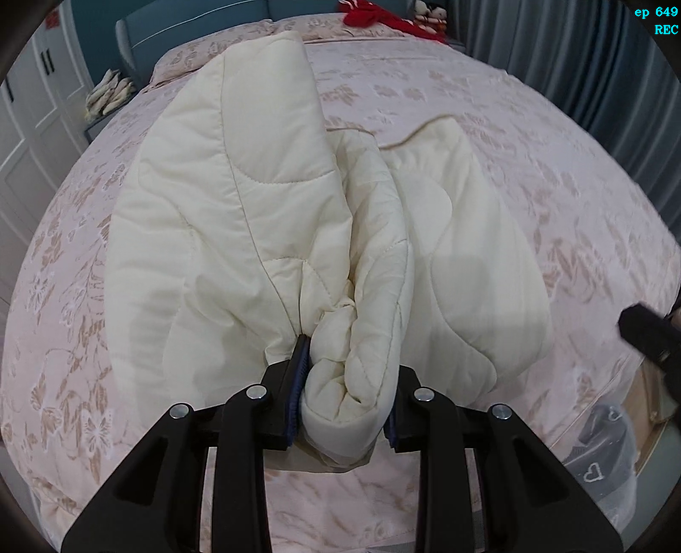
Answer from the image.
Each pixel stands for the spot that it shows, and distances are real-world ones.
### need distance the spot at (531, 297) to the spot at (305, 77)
189mm.

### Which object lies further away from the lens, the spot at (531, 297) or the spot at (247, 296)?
The spot at (531, 297).

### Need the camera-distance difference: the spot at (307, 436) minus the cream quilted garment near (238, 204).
-38mm.

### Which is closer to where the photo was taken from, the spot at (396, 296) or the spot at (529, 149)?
The spot at (396, 296).

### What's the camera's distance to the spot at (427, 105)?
413mm.

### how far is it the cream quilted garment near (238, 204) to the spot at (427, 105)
477mm.

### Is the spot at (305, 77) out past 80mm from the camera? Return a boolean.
True

